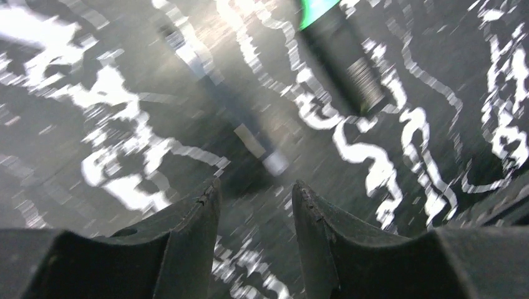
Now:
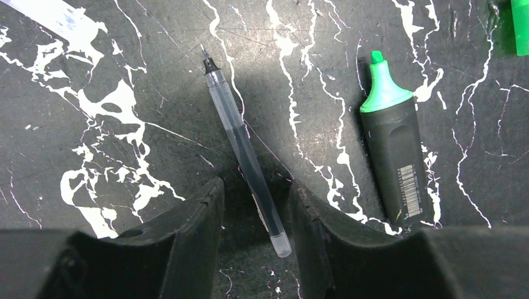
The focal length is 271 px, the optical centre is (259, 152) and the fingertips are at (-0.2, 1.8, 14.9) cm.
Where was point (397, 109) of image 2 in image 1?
[329, 16]
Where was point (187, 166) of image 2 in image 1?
[181, 120]
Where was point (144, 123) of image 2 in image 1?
[134, 96]
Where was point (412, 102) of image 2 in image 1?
[338, 6]
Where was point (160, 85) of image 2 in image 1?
[137, 59]
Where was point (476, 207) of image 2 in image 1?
[435, 79]
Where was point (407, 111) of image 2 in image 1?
[338, 15]
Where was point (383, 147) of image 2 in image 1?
[330, 52]
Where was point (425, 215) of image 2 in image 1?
[388, 100]
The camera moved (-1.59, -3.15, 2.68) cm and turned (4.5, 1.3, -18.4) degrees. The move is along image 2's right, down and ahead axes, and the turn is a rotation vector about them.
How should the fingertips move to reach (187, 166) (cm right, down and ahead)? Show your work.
In image 1: (181, 120)
Lens distortion: small
With the camera's turn undone = (181, 120) rotated by (-4.5, -1.3, 18.4) degrees = (186, 117)
Disparity in y = 117 - 166 = -49 px
Pixels from centre = 117 - 152 = -35 px
Depth = (focal length * move down - pixels from centre * move ahead) / disparity = (271 * (-3.15) - (-35) * 2.68) / (-49) = (-853.65 - (-93.8)) / (-49) = -759.85 / (-49) = 15.5 cm
Right of the camera = (x - centre x) * depth / focal length = (187 - 259) * 15.5 / 271 = -4.1 cm
Down from the camera = (y - centre y) * depth / focal length = (166 - 152) * 15.5 / 271 = 0.8 cm
From the fingertips = (right, down, depth) - fingertips = (-4.1, 0.8, 15.5) - (-0.2, 1.8, 14.9) = (-3.9, -1.0, 0.6) cm
Between the fingers? maybe
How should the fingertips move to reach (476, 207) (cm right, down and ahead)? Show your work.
In image 1: (435, 79)
Lens distortion: small
With the camera's turn undone = (435, 79) rotated by (-4.5, -1.3, 18.4) degrees = (435, 158)
Disparity in y = 158 - 207 = -49 px
Pixels from centre = 158 - 152 = 6 px
Depth = (focal length * move down - pixels from centre * move ahead) / disparity = (271 * (-3.15) - 6 * 2.68) / (-49) = (-853.65 - 16.08) / (-49) = -869.73 / (-49) = 17.7 cm
Right of the camera: about 14.4 cm
Down from the camera: about 3.7 cm
From the fingertips = (right, down, depth) - fingertips = (14.4, 3.7, 17.7) - (-0.2, 1.8, 14.9) = (14.6, 1.9, 2.8) cm
Between the fingers? no
